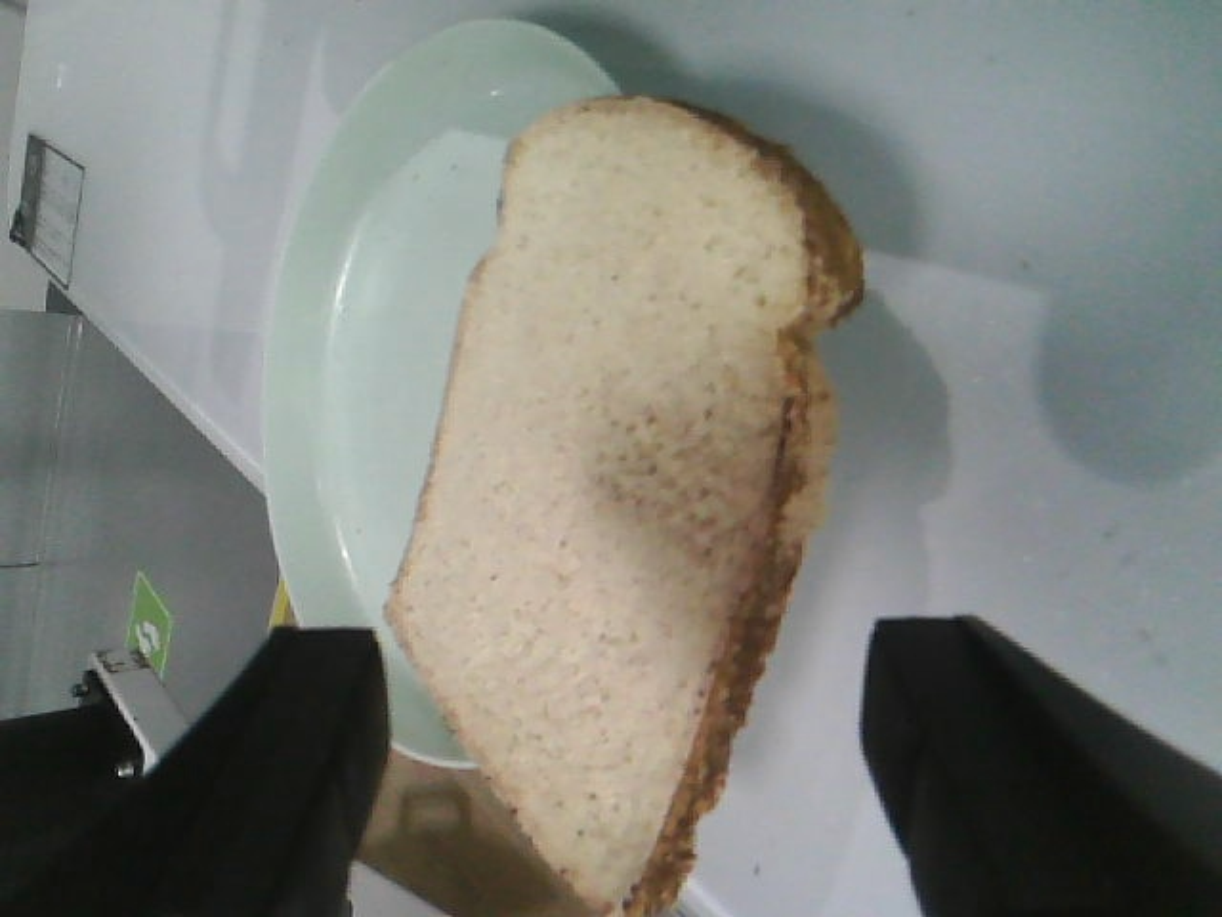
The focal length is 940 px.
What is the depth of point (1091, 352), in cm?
15.3
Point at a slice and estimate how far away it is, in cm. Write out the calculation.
Location: (621, 505)
Opposite edges: (533, 842), (715, 116)
Span in the image = √((715 - 533)² + (842 - 116)²) = 748 px
True span ≈ 13.8 cm
Depth = focal length · true span / span in the image = 940 · 13.8 / 748 = 17.3 cm
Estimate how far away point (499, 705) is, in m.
0.20
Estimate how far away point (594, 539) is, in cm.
18.2
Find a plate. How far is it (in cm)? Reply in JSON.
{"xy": [396, 218], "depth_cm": 28.6}
